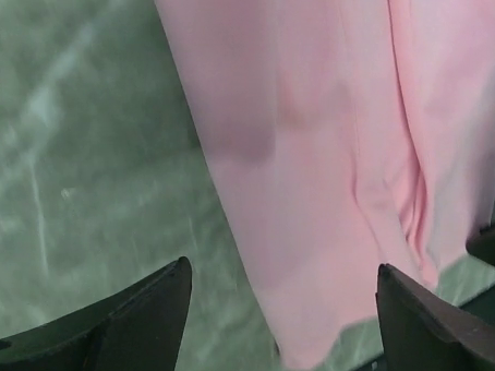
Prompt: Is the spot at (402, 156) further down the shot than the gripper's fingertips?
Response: No.

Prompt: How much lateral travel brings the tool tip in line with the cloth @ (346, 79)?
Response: Right 3.2 centimetres.

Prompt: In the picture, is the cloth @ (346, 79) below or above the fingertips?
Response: Above.

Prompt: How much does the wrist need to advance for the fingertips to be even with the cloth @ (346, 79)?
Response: 14.6 centimetres.

